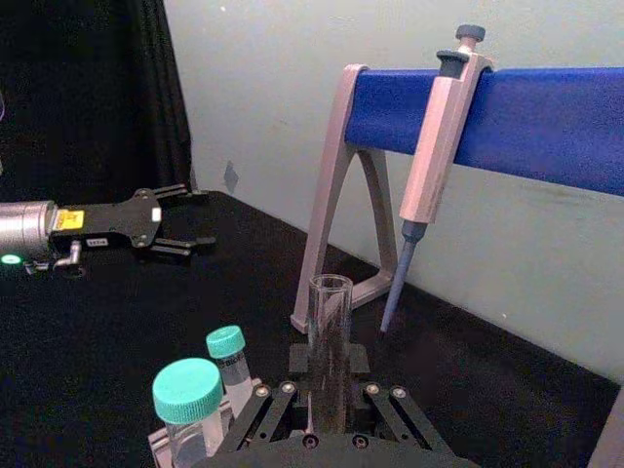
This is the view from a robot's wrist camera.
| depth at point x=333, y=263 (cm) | 57 |
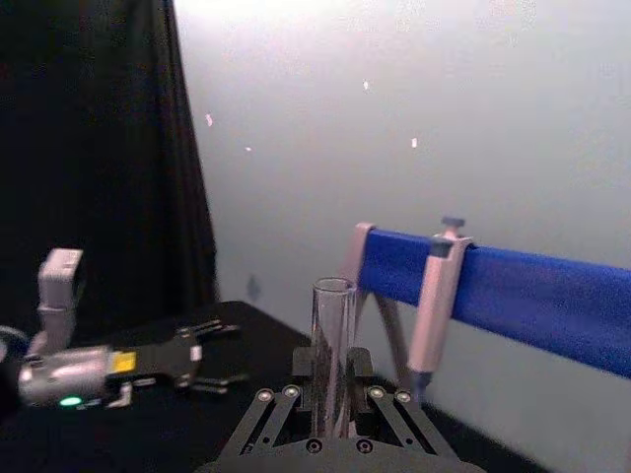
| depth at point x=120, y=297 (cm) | 99 |
